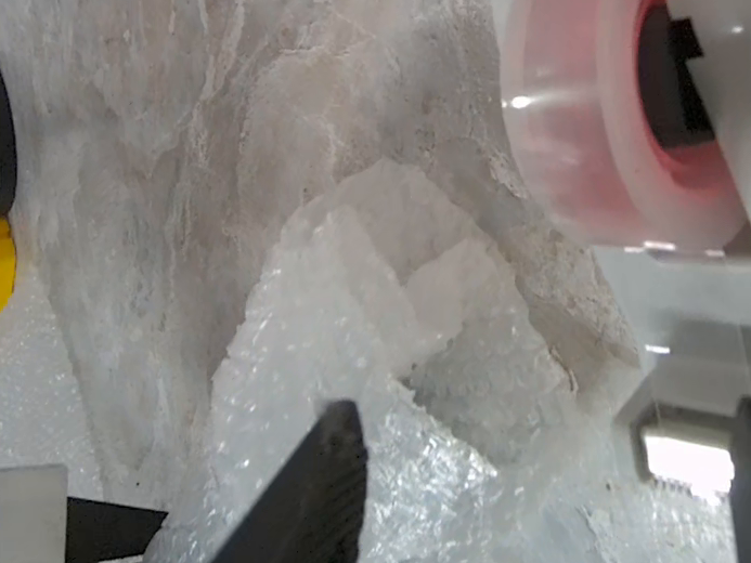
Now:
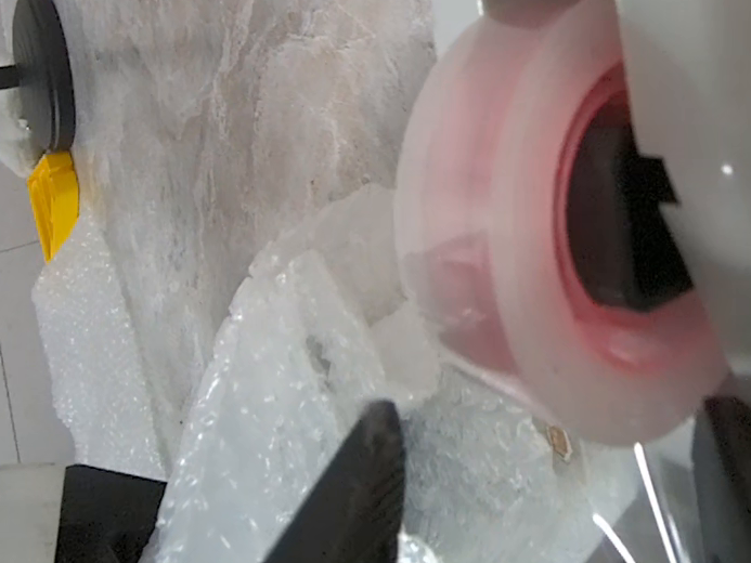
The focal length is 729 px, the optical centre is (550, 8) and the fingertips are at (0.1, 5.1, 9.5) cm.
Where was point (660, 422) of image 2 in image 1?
[720, 230]
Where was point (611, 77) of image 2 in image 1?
out of view
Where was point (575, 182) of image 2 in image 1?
[635, 49]
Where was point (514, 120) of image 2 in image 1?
[602, 11]
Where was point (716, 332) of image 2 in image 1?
[742, 162]
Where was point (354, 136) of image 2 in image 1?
[353, 136]
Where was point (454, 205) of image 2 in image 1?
[558, 83]
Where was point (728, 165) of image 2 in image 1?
[746, 24]
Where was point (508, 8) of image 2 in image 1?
out of view
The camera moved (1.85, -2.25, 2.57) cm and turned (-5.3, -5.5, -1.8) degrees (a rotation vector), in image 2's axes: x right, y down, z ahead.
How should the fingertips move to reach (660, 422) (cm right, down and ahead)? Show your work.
Match in image 1: (720, 230)
Lens distortion: small
Without the rotation = (720, 230) rotated by (5.3, 5.5, 1.8) degrees = (785, 169)
Shift in y = 169 - 422 = -253 px
Pixels from centre = 169 - 8 = 161 px
Depth = (focal length × move down - pixels from centre × move ahead) / shift = (729 × (-2.25) - 161 × 2.57) / (-253) = (-1640.25 - 413.77) / (-253) = -2054.02 / (-253) = 8.1 cm
Right of the camera ≈ 1.2 cm
Down from the camera ≈ 4.3 cm
From the fingertips = (right, down, depth) - fingertips = (1.2, 4.3, 8.1) - (0.1, 5.1, 9.5) = (1.1, -0.8, -1.4) cm
Between the fingers? maybe
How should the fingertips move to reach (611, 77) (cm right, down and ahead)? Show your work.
Match in image 1: out of view, so can't triangulate
Depth by eye ≈ 8.2 cm
Right of the camera = (x - centre x) × depth / focal length = (611 - 550) × 8.2 / 729 = 0.7 cm
Down from the camera = (y - centre y) × depth / focal length = (77 - 8) × 8.2 / 729 = 0.8 cm
From the fingertips = (right, down, depth) - fingertips = (0.7, 0.8, 8.2) - (0.1, 5.1, 9.5) = (0.6, -4.3, -1.3) cm
Between the fingers? no
